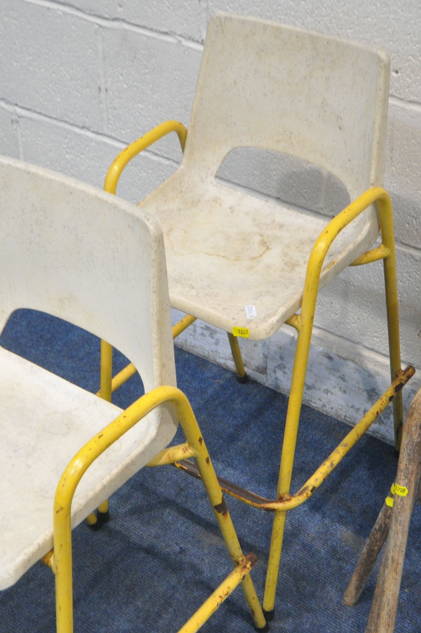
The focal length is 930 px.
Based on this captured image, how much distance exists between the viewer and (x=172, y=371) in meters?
1.26

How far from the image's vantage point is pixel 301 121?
170cm

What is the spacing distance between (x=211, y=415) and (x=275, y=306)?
69 centimetres

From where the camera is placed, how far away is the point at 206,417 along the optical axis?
2.15m

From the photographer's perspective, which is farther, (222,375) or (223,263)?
(222,375)

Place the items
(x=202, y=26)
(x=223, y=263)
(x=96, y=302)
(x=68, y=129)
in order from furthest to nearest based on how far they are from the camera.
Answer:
(x=68, y=129), (x=202, y=26), (x=223, y=263), (x=96, y=302)

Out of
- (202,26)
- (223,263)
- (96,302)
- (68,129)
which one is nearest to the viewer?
(96,302)

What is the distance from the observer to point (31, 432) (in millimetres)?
1365

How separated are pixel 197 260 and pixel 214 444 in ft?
1.85

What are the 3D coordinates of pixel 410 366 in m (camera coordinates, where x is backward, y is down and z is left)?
(-1.83, 0.10, -0.39)

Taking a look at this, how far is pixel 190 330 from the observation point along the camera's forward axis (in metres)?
2.34

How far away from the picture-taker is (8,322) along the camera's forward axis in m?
2.53

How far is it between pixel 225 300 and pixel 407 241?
19.9 inches

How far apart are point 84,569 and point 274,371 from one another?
69cm

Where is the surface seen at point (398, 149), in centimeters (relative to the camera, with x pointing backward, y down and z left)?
(-181, -31, -35)

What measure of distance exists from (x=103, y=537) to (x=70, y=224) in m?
0.82

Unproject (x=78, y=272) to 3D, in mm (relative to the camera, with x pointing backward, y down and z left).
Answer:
(-1309, -61, 186)

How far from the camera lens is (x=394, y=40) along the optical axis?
1.72m

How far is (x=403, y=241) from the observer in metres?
1.89

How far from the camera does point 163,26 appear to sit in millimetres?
2000

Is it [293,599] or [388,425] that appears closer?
[293,599]

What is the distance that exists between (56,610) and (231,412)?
97cm

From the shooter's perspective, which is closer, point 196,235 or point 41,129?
point 196,235
